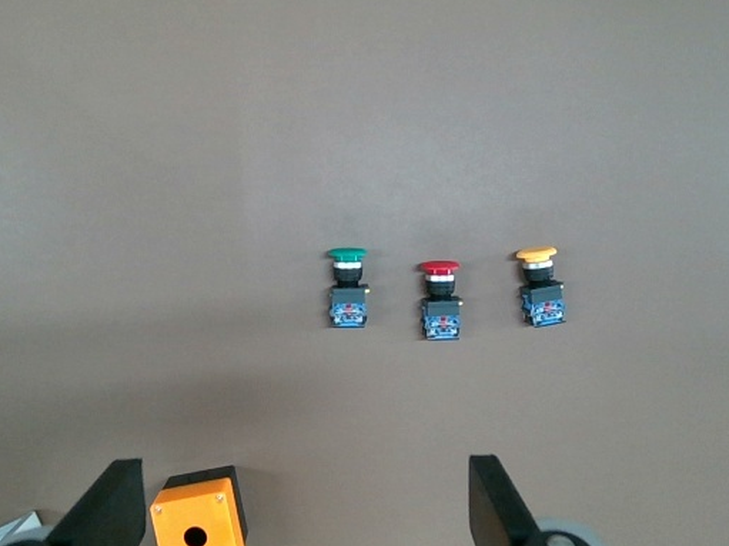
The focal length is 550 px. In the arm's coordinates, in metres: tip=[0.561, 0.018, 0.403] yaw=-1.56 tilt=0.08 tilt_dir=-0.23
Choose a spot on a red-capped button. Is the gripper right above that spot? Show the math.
Red-capped button: pixel (432, 267)
Where the gripper would land: (321, 309)
Error right in the image ~ 0.110 m
Error up in the image ~ 0.044 m
Image right, in the arm's axes = (cos(yaw), sin(yaw)) = (cos(-1.56), sin(-1.56)) = (0.011, -1.000)
Image up, in the arm's axes = (-sin(yaw), cos(yaw)) = (1.000, 0.011)
Move = error right * image right + error up * image up = 0.110 * (0.011, -1.000) + 0.044 * (1.000, 0.011) = (0.045, -0.110) m
New position = tip + move = (0.561, 0.018) + (0.045, -0.110) = (0.606, -0.092) m
Length of the move = sqrt(0.045**2 + (-0.110)**2) = 0.119 m
Lined up (within 0.02 m)? 0.119 >= 0.02, so no
